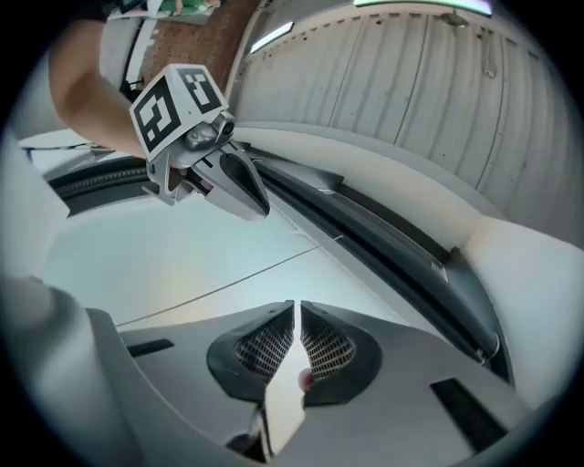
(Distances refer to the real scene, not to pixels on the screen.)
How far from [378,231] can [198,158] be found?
0.27m

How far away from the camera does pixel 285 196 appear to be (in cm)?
32.3

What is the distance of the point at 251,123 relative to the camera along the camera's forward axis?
5.945ft

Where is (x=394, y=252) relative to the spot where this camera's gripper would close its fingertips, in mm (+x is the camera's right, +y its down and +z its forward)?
(169, -24, 89)

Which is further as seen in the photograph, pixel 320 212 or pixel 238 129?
pixel 238 129

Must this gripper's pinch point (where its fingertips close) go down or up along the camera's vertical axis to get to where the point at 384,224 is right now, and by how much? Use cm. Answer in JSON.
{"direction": "up", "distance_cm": 11.0}

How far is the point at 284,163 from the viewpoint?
22.49 inches

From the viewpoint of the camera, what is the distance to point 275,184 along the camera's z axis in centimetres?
35.8

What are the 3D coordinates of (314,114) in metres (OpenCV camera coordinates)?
(0.219, -1.376, 1.274)

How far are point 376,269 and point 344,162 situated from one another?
3.122 feet

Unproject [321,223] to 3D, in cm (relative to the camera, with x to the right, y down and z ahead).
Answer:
(5.0, -2.2, 25.9)

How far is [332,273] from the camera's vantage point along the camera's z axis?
26.4cm

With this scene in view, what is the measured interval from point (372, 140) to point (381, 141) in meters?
0.07

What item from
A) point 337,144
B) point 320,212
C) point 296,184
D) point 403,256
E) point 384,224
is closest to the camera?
point 403,256

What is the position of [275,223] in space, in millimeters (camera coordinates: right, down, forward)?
(-52, -29, 352)

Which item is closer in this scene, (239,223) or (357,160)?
(239,223)

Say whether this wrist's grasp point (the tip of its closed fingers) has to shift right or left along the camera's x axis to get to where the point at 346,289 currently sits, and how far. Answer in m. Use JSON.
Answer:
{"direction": "right", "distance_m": 0.103}

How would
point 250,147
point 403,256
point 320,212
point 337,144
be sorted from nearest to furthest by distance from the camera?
point 403,256, point 320,212, point 337,144, point 250,147

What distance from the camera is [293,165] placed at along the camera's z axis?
2.002 feet

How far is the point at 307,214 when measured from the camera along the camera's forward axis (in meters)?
0.28

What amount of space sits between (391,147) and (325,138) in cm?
51.3

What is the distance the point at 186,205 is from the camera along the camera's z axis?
0.992 ft

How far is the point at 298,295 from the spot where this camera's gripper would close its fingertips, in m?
0.12

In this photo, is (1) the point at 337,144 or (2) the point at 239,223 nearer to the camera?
(2) the point at 239,223

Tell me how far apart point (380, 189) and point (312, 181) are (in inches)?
17.65

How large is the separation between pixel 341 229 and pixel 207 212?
31.2 cm

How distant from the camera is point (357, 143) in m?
0.88
